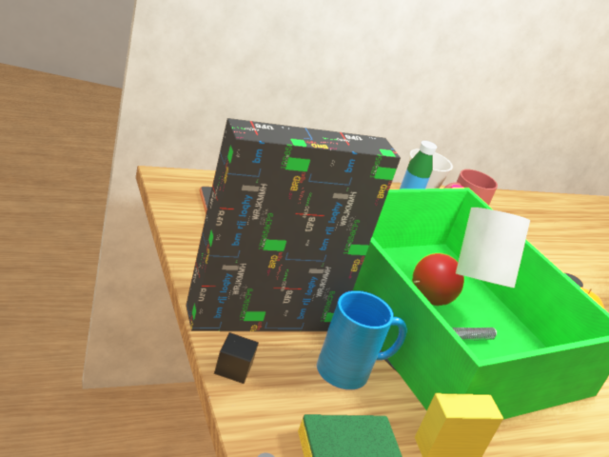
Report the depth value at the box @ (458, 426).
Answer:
The range from the camera to the box @ (458, 426) is 33.6 in.
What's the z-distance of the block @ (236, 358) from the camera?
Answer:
From where the picture was taken, the block @ (236, 358) is about 35.3 in away.
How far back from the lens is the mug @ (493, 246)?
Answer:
Measured from the camera, the mug @ (493, 246) is 41.4 in away.
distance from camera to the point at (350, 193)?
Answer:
Seen from the camera, the point at (350, 193) lies at a depth of 36.0 in.
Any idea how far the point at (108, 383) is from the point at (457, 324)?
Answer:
distance from the point at (108, 383) to the point at (457, 324) is roughly 39.9 in
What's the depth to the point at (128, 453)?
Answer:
Looking through the camera, the point at (128, 453) is about 65.7 in away.
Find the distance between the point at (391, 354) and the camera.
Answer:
The image puts the point at (391, 354) at a depth of 38.8 in.
